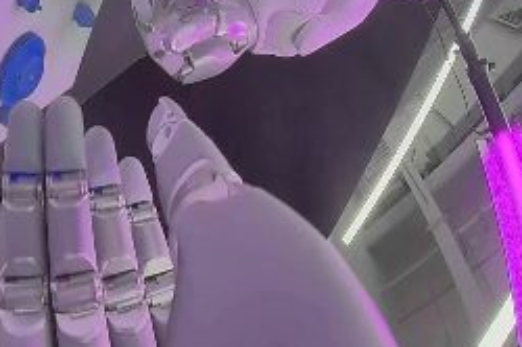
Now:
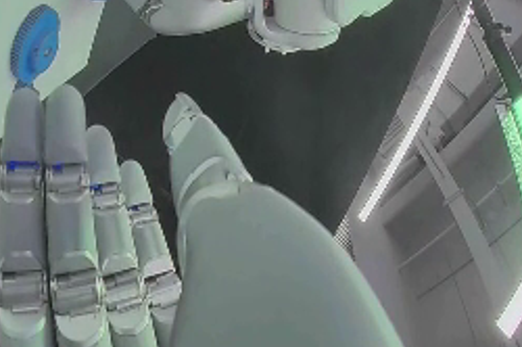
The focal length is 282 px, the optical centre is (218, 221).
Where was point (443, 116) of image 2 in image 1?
[429, 142]
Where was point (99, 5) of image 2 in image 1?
[86, 31]
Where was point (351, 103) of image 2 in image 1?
[337, 129]
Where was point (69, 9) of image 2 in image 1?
[56, 35]
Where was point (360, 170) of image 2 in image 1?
[343, 195]
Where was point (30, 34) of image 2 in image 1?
[15, 61]
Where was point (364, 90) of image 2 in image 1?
[349, 117]
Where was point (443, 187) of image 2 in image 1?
[427, 212]
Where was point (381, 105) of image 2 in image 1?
[366, 132]
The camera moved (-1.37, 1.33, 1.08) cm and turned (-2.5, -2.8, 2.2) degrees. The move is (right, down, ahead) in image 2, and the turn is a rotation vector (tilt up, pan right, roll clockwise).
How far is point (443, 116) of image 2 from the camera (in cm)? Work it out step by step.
Same point in image 1: (429, 142)
Lens distortion: too large to triangulate
Depth ≈ 245.0 cm
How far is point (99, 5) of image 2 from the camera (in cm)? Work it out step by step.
Same point in image 1: (86, 31)
Lens distortion: too large to triangulate
Depth ≈ 31.1 cm
